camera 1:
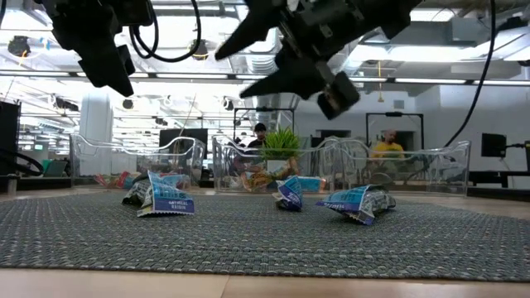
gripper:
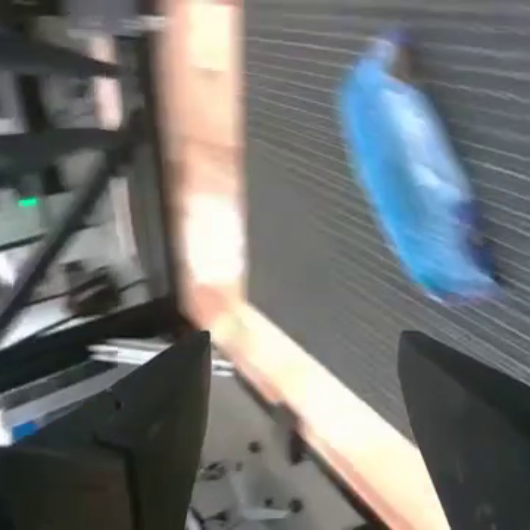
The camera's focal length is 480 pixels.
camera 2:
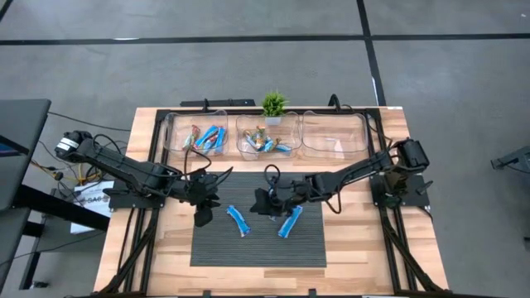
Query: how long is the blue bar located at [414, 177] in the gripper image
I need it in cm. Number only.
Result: 12.0
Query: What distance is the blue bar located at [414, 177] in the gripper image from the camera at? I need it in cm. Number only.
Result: 20.2
